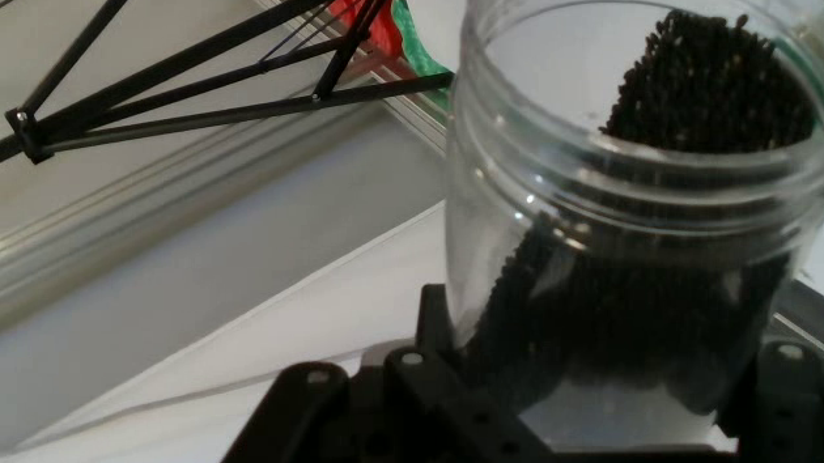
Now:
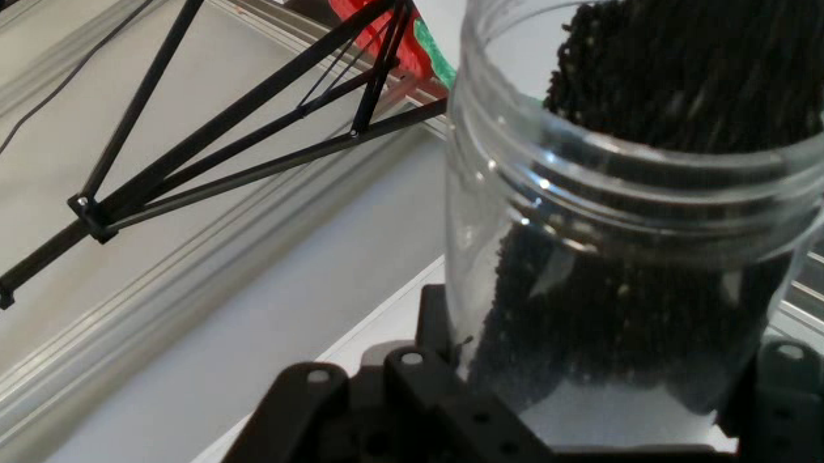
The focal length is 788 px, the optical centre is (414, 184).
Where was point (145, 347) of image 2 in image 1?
[61, 278]
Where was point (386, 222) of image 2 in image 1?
[330, 193]
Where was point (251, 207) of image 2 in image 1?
[195, 154]
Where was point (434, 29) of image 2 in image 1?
[415, 8]
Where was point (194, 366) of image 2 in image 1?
[108, 306]
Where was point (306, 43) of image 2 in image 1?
[276, 0]
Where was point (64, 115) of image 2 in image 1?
[11, 28]
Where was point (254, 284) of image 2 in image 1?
[184, 233]
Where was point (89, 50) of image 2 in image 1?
out of view
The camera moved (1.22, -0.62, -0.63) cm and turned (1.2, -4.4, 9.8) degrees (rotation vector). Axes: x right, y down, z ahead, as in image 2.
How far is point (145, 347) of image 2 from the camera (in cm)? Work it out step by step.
Match in image 1: (61, 278)
Lens distortion: small
Corrected for the turn = (61, 278) rotated by (-1.2, 4.4, -9.8) degrees = (152, 344)
Parallax in x = 152 − 145 = 7 px, too small to triangulate
Depth by eye ≈ 110.4 cm
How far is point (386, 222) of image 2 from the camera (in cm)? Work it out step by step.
Match in image 1: (330, 193)
Lens distortion: small
Corrected for the turn = (330, 193) rotated by (-1.2, 4.4, -9.8) degrees = (395, 218)
Parallax in x = 395 − 386 = 9 px, too small to triangulate
Depth by eye ≈ 108.0 cm
